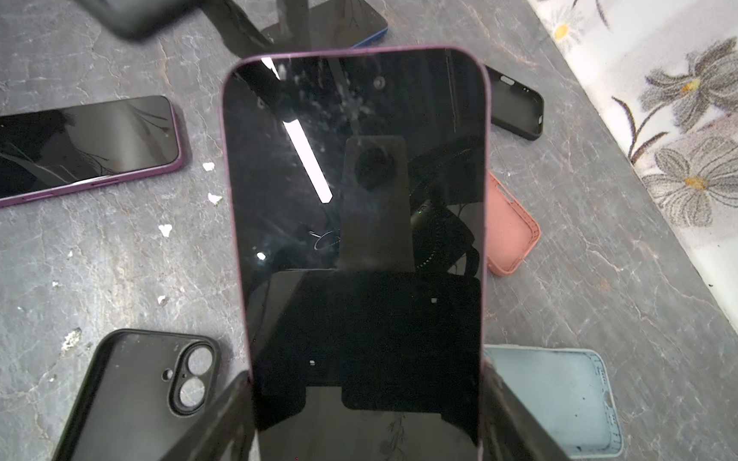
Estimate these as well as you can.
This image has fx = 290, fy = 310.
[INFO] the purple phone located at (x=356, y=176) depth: 8.1 centimeters
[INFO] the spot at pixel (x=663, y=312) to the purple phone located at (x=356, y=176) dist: 39.8 centimeters
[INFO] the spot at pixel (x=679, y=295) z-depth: 32.5 centimeters
